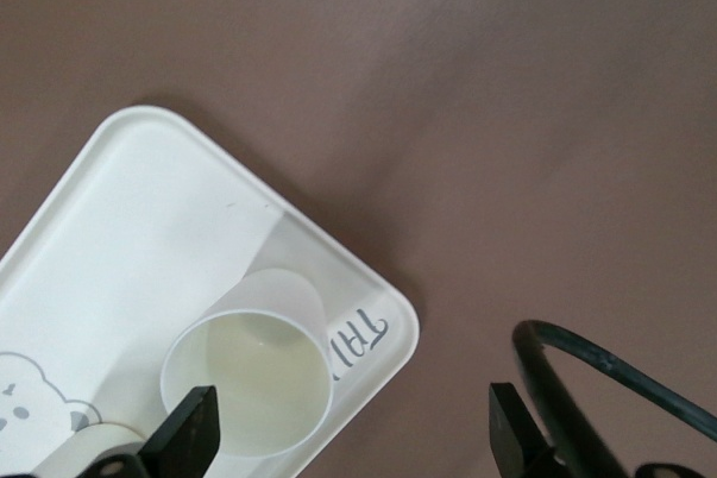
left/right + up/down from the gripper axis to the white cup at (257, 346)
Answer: Shift 67 mm to the left and 32 mm down.
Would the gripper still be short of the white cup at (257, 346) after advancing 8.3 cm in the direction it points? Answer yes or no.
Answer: yes
